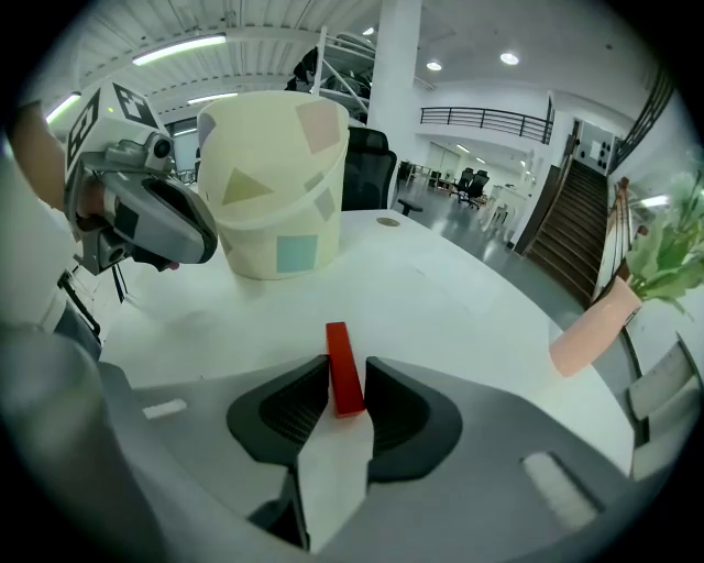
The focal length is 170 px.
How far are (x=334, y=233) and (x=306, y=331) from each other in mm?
125

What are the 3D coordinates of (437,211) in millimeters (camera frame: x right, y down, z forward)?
(1566, -1162, 2676)

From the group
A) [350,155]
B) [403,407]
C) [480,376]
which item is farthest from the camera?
[350,155]

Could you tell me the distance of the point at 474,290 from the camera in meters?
0.209

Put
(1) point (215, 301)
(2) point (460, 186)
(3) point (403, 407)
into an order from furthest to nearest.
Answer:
1. (2) point (460, 186)
2. (1) point (215, 301)
3. (3) point (403, 407)

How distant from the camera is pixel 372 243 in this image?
0.282 metres

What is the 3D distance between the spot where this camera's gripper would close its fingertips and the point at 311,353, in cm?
3.1

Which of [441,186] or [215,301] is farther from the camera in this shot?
[441,186]

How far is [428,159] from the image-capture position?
4.248 metres

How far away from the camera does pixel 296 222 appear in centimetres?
15.3

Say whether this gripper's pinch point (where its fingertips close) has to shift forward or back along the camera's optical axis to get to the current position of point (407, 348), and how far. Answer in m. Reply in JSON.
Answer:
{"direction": "forward", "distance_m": 0.029}

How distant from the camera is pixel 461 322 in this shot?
0.161 meters

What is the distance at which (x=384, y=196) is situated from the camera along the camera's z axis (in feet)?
3.842

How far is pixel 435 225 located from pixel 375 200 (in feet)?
4.281

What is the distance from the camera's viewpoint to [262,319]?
0.142 meters

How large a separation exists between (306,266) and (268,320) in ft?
0.249

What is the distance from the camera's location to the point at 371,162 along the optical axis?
1.067 m

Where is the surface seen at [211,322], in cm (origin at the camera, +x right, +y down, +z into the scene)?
(-13.2, 4.4, 12.9)

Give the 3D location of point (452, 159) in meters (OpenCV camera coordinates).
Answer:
(3.322, -3.769, 4.222)

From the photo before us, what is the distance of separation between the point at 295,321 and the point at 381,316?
0.083 meters

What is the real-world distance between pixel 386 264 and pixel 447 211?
332.2 cm

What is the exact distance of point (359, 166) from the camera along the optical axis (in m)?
1.072

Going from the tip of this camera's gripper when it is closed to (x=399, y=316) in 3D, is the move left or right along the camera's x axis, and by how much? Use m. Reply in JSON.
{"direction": "right", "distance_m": 0.058}

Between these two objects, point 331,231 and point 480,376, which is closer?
point 480,376

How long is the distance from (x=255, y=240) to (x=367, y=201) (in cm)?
116.3

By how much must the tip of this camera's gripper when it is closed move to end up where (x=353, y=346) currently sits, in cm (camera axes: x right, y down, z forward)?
(1.0, 0.6, 2.6)

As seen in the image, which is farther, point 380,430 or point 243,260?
point 243,260
